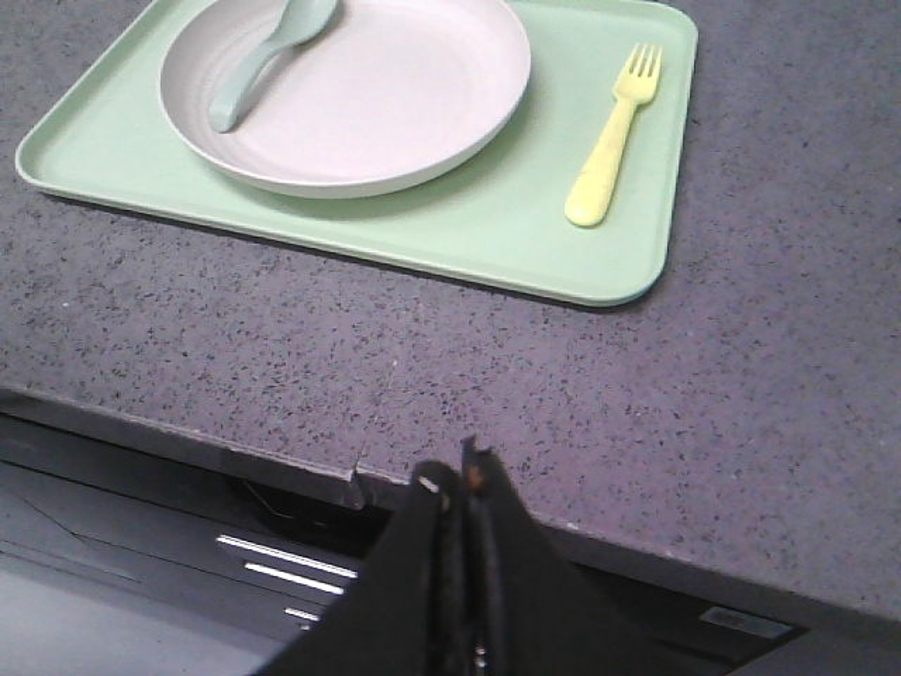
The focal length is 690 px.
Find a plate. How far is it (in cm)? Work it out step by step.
Position in the image: (363, 111)
Endpoints: (159, 99), (520, 99)
Apparent span = 520 - 159 = 361 px
True span ≈ 20.9 cm
Depth = focal length · true span / apparent span = 690 · 20.9 / 361 = 39.9 cm
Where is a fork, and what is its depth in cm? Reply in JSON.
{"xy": [637, 83], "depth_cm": 43.8}
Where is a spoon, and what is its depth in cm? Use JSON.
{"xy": [289, 28], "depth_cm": 46.7}
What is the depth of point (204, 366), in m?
0.335
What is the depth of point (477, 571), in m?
0.088
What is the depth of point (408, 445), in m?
0.308
